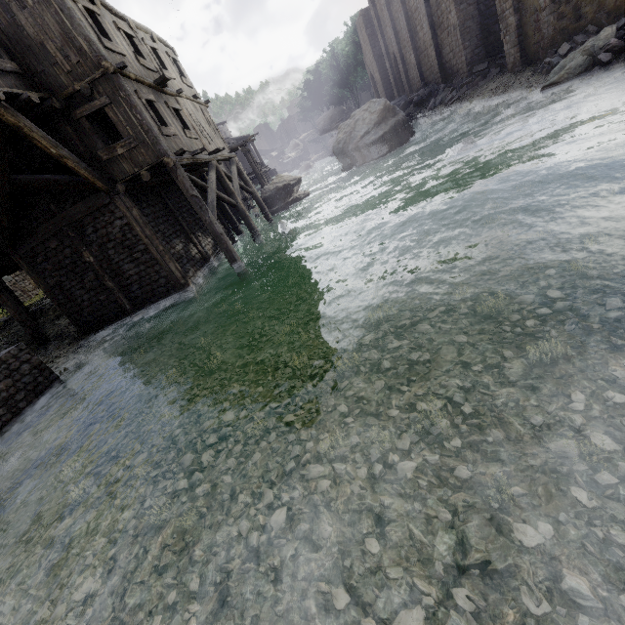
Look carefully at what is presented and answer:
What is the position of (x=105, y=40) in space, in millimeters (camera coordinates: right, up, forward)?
(-6532, 8601, 9883)

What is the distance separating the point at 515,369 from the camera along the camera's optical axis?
147 inches

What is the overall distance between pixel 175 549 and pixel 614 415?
4.79 metres

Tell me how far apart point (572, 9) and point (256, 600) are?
2262cm

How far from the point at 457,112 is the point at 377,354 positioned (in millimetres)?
21118

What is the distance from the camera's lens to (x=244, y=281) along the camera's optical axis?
11586mm

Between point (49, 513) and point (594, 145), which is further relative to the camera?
point (594, 145)

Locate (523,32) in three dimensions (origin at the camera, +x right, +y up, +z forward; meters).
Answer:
(11.28, 14.93, 16.67)

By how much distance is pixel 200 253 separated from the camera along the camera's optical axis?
1444 cm

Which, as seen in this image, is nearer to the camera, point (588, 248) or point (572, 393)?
point (572, 393)

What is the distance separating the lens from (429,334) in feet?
16.1

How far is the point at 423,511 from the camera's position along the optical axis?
114 inches

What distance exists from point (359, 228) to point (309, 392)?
7842 mm

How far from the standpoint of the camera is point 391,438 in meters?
3.62

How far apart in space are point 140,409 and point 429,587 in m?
6.25

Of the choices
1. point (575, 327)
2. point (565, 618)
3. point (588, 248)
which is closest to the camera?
point (565, 618)

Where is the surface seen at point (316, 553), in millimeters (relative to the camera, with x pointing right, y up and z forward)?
(42, -2299, 2984)

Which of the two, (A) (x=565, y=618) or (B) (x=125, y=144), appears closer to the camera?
(A) (x=565, y=618)

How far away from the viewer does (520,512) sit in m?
2.60

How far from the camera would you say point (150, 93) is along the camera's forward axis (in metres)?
11.5

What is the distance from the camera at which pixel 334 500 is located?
3.33 m

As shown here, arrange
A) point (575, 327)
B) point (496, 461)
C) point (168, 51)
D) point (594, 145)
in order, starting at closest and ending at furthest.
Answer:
point (496, 461)
point (575, 327)
point (594, 145)
point (168, 51)

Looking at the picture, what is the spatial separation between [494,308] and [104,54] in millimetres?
12794
